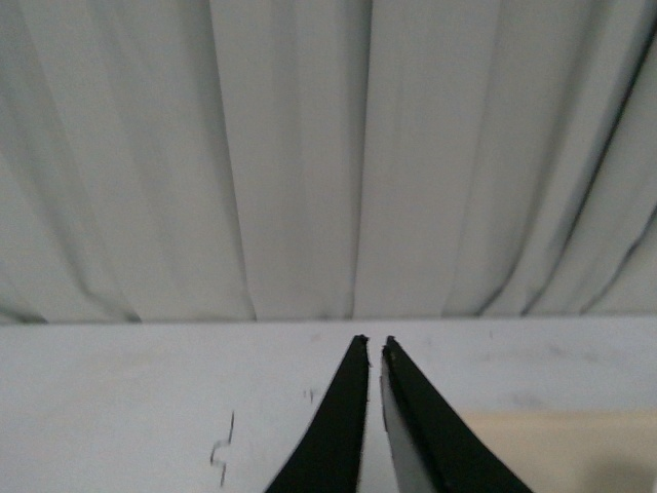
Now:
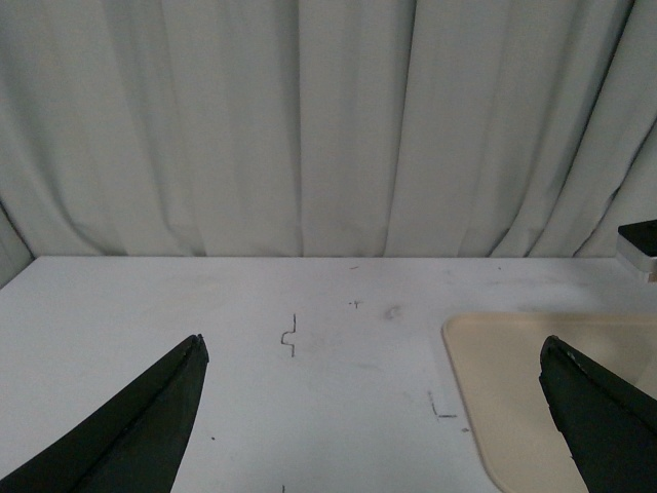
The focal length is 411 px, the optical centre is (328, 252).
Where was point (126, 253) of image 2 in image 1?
[46, 320]
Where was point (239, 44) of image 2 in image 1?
[139, 82]
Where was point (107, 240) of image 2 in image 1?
[18, 307]
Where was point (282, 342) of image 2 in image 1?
[212, 461]
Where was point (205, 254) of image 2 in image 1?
[140, 320]
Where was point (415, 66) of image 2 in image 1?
[373, 104]
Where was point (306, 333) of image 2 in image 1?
[243, 444]
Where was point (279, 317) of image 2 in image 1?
[213, 418]
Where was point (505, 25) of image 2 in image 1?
[491, 50]
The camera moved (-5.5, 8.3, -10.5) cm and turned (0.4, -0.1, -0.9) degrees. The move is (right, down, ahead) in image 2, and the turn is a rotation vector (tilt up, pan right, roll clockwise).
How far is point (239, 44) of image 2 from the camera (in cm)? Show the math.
In image 1: (139, 82)
Lens distortion: small
Without the rotation = (139, 82) rotated by (-0.4, 0.1, 0.9) degrees = (143, 83)
Disparity in x = 143 - 239 = -96 px
Pixels from centre = 143 - 328 = -185 px
Depth = (focal length · move right - pixels from centre · move ahead) / disparity = (411 · (-5.5) - (-185) · (-10.5)) / (-96) = (-2260.5 - 1942.5) / (-96) = -4203 / (-96) = 43.8 cm
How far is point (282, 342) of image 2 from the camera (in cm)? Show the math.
In image 1: (212, 461)
Lens distortion: small
Without the rotation = (212, 461) rotated by (-0.4, 0.1, 0.9) degrees = (209, 463)
Disparity in y = 463 - 342 = 121 px
Pixels from centre = 463 - 252 = 211 px
Depth = (focal length · move down - pixels from centre · move ahead) / disparity = (411 · 8.3 - 211 · (-10.5)) / 121 = (3411.3 - (-2215.5)) / 121 = 5626.8 / 121 = 46.5 cm
